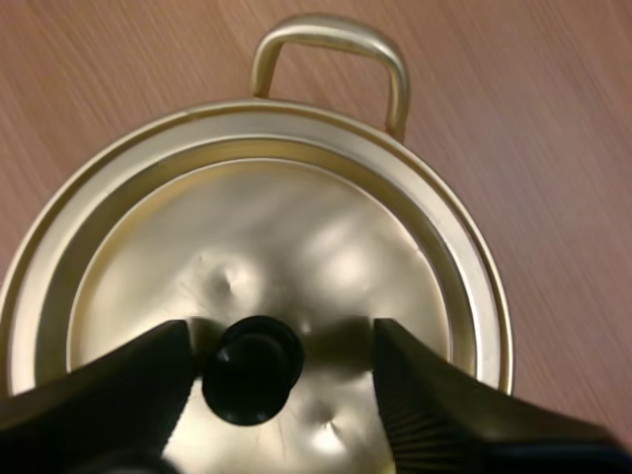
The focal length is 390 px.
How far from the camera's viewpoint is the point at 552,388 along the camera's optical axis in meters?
0.201

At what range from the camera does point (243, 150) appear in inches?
5.30

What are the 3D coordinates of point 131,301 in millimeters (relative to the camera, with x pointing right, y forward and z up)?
(-67, 135, -23)

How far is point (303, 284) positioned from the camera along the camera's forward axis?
0.439 ft

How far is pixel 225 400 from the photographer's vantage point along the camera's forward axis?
10.7 cm

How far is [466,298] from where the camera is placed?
0.131 meters

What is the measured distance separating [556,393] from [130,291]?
212mm

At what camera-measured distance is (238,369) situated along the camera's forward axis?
108mm

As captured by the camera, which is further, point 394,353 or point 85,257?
point 85,257

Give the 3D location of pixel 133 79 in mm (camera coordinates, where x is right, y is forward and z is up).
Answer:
(-103, 207, 85)

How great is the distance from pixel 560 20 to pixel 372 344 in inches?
8.22

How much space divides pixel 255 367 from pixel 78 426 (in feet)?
0.146

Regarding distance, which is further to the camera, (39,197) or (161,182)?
(39,197)

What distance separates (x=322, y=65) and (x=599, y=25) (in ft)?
0.508

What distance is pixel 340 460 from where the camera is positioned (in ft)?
0.425

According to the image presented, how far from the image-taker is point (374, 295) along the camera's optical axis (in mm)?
135

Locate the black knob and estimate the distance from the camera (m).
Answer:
(254, 368), 0.108 m
